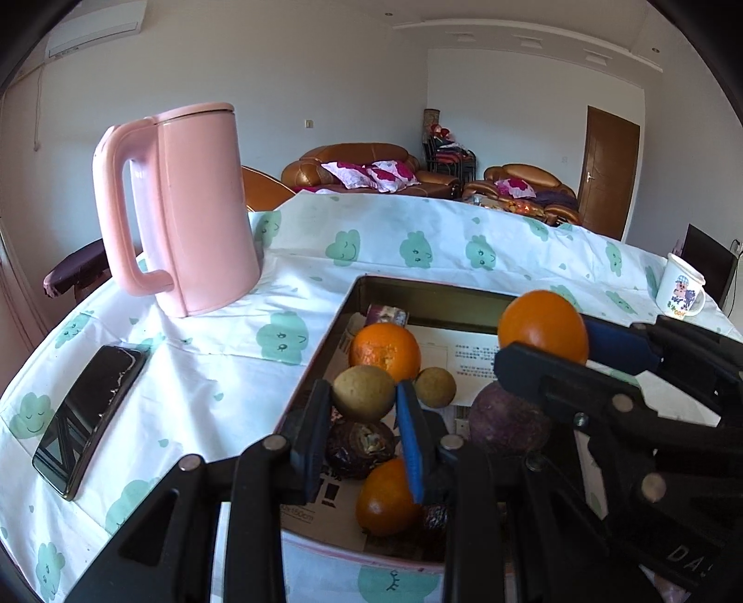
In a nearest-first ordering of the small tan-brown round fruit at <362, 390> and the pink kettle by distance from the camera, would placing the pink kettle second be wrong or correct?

correct

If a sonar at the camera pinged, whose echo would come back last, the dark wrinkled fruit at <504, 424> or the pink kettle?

the pink kettle

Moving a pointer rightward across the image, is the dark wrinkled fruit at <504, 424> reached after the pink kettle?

yes

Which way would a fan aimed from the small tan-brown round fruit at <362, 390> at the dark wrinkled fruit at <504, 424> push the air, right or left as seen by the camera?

right

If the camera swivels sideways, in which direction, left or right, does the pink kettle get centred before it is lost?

left

